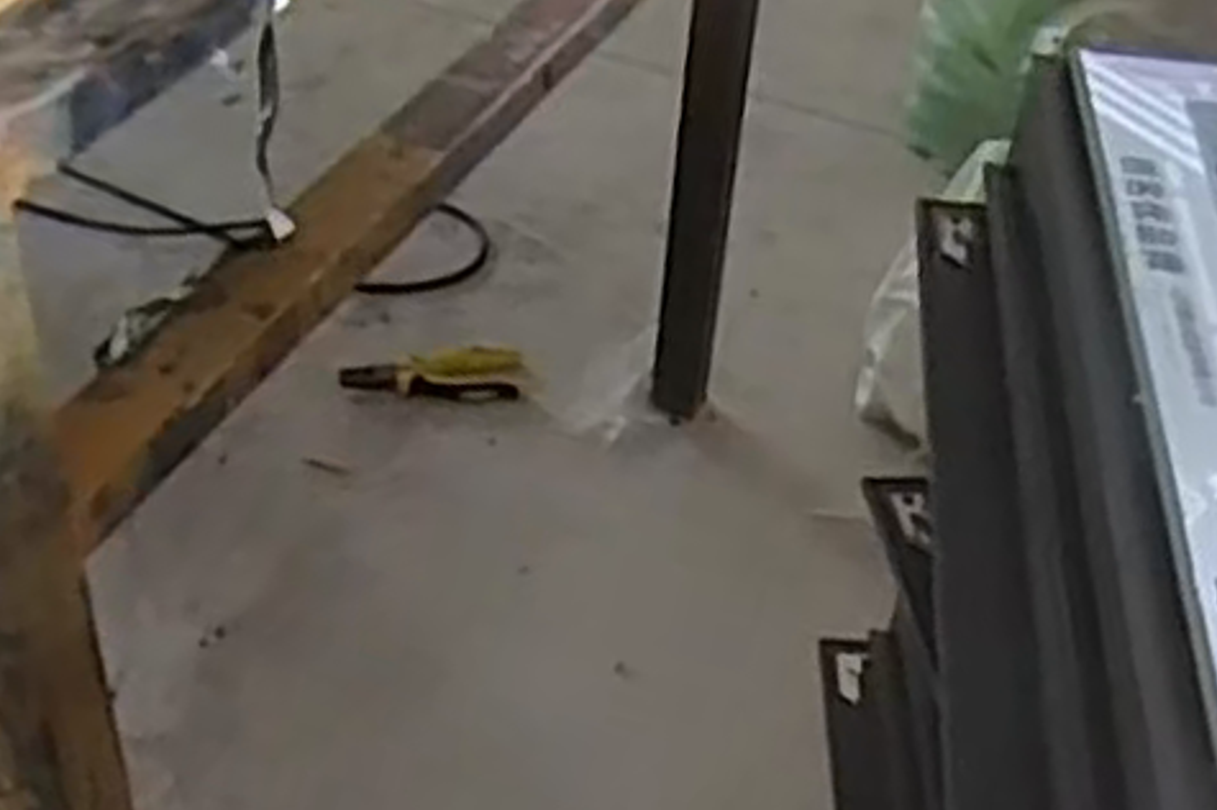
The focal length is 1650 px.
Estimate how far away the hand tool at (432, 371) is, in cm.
174.6
